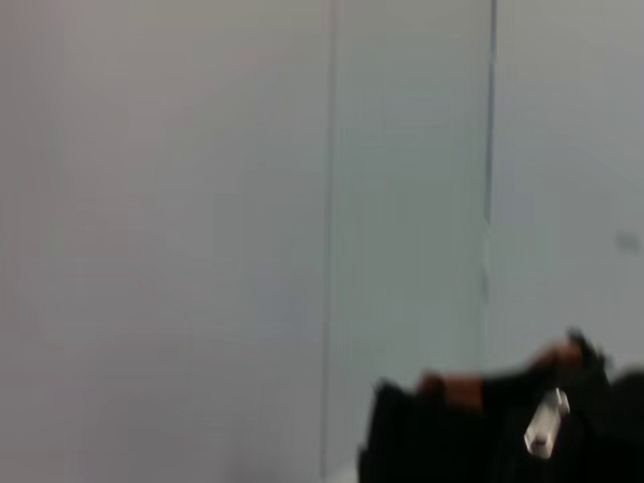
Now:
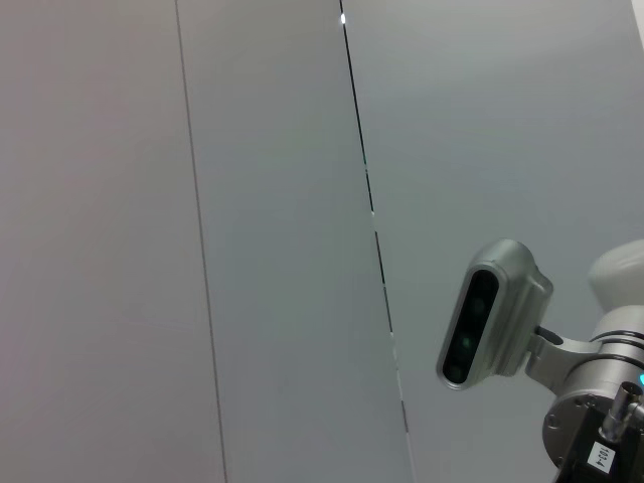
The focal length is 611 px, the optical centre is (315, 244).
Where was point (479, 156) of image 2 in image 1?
[612, 48]
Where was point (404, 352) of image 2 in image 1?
[496, 234]
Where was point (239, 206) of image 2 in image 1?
[366, 73]
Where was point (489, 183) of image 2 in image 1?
[616, 77]
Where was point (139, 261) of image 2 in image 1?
[277, 111]
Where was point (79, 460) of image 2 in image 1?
[220, 265]
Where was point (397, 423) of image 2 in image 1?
[479, 296]
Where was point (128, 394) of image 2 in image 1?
[259, 222]
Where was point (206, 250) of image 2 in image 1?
[332, 110]
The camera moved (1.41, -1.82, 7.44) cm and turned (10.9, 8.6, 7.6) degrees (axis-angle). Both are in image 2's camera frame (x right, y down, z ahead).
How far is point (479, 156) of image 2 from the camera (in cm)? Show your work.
In image 1: (612, 48)
Lens distortion: small
Corrected for the turn = (612, 48) rotated by (-10.9, -8.6, -7.6) degrees = (478, 149)
Shift in y = 149 − 156 = -7 px, too small to triangulate
Depth by eye ≈ 86.2 cm
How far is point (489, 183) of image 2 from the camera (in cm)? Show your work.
In image 1: (616, 77)
Lens distortion: small
Corrected for the turn = (616, 77) rotated by (-10.9, -8.6, -7.6) degrees = (486, 174)
Shift in y = 174 − 183 = -9 px, too small to triangulate
Depth by eye ≈ 85.6 cm
